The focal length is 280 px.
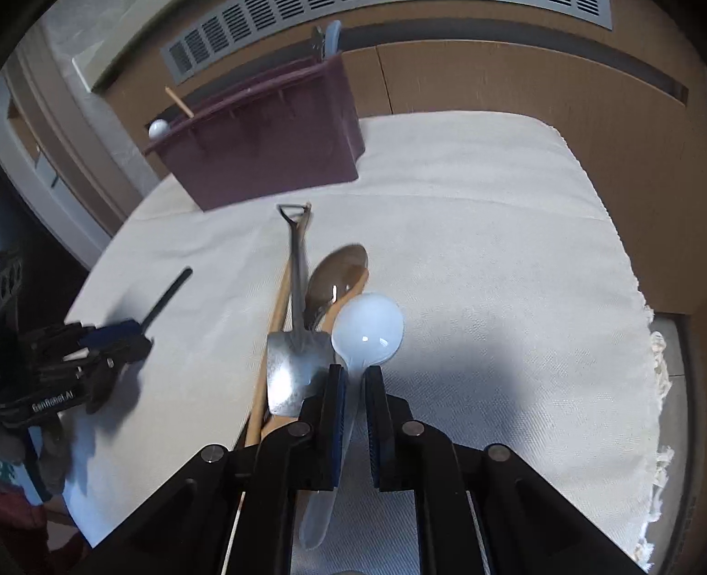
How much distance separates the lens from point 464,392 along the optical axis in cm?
11.1

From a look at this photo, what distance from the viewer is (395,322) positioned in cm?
13.5

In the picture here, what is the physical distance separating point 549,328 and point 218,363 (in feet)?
0.61

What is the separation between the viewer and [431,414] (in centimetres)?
11.0

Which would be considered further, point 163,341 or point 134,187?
point 134,187

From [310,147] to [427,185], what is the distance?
94 mm

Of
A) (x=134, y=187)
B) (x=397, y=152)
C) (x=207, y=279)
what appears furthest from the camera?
(x=134, y=187)

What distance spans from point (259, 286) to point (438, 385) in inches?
4.98

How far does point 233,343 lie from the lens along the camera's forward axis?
0.518 ft

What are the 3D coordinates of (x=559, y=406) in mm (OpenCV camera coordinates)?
(92, 52, 93)

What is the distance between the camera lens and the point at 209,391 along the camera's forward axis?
0.14 metres

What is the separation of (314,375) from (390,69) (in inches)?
12.95

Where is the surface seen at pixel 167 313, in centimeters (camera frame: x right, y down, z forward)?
(-15.0, 1.9, 19.2)

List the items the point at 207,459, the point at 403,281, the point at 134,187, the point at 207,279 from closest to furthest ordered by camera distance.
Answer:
the point at 207,459 < the point at 403,281 < the point at 207,279 < the point at 134,187

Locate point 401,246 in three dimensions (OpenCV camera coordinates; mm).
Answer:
(29, -25, 168)

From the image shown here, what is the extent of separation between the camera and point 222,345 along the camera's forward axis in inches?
6.25

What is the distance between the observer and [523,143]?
0.21m

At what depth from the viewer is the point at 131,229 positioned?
326mm

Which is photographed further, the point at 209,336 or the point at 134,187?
the point at 134,187

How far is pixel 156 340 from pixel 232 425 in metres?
0.11

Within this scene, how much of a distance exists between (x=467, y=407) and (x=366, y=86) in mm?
346

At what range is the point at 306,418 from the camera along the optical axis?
0.09 metres
